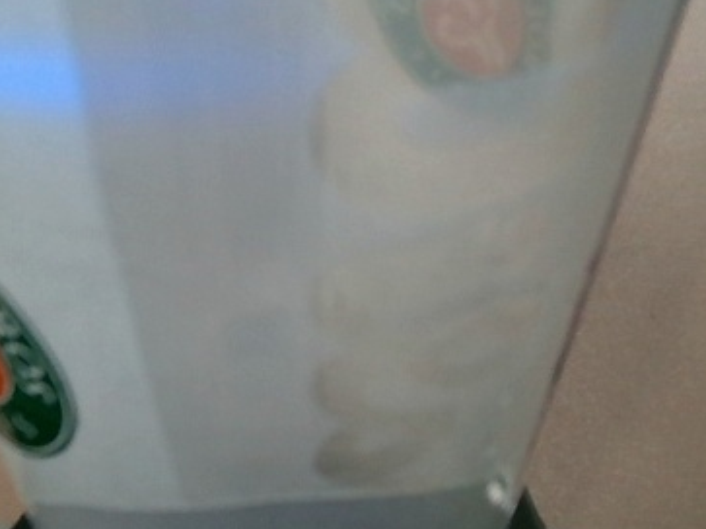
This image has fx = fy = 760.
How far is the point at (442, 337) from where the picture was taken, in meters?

about 0.080 meters

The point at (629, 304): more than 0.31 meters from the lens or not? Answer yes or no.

no

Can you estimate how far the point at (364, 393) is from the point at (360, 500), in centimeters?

about 1.6 centimeters

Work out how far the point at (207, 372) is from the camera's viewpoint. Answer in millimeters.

about 73 millimeters

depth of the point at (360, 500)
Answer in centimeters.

about 8.6 centimeters

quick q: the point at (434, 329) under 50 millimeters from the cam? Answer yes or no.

no

